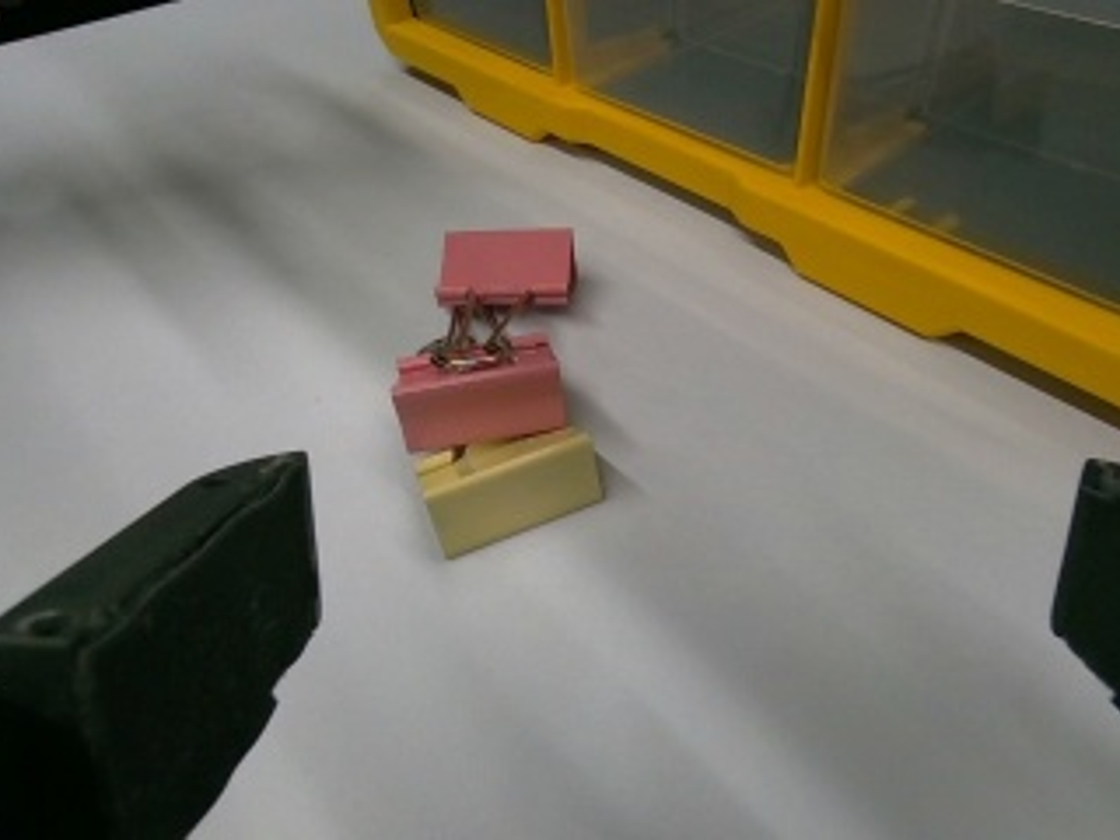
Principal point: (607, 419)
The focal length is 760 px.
Report x, y, z in centimeters for the yellow clip, relative to the camera, with axes x right, y down, z forward.
Answer:
(-2.4, 1.7, 18.0)
